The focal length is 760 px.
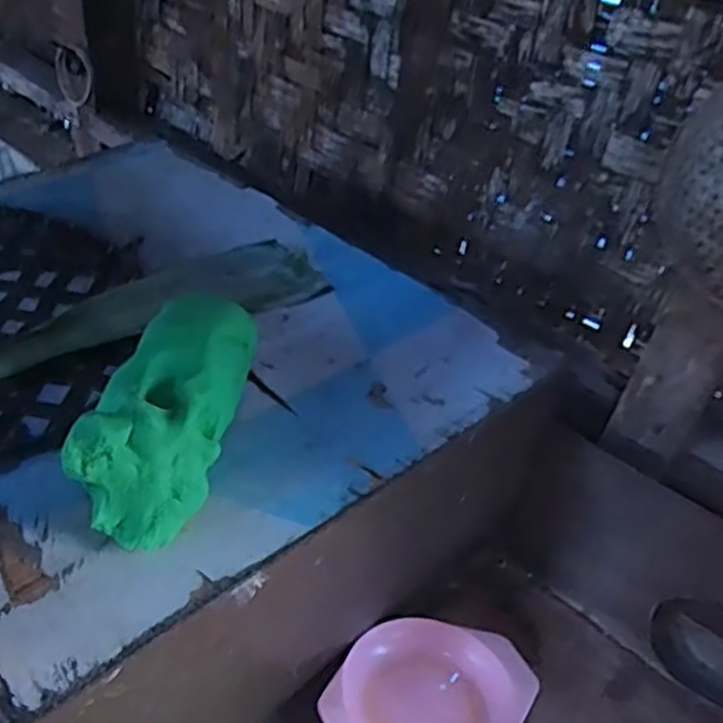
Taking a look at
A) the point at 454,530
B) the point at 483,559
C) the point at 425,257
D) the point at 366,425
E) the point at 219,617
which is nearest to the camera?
the point at 219,617

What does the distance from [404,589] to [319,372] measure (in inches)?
8.74

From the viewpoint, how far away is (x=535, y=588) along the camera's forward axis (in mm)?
788

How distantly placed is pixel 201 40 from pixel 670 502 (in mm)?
852

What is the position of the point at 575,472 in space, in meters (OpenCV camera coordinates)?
(0.186, 0.104, 0.724)

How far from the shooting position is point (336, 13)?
0.940m

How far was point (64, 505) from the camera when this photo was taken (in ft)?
1.556

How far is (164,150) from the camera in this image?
3.014 ft

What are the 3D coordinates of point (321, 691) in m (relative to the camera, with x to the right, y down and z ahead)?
(-0.033, 0.282, 0.624)

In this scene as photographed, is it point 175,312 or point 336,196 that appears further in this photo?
point 336,196

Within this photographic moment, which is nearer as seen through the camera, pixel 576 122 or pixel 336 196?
pixel 576 122

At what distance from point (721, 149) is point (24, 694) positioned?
532 mm

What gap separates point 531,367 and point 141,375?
0.336 metres

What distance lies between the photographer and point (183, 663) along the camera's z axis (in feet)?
1.456

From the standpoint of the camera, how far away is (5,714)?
14.09 inches

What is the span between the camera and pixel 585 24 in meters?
0.765

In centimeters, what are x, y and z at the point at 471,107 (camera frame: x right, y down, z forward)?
(10.7, -26.2, 88.4)

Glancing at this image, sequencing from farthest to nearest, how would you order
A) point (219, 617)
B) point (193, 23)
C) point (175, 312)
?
point (193, 23) > point (175, 312) > point (219, 617)

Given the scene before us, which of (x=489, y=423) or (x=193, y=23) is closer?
(x=489, y=423)

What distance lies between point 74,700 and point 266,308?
0.395 metres

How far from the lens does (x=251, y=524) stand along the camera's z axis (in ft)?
1.599

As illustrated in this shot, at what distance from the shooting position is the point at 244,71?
1.074 metres

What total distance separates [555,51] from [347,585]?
531mm
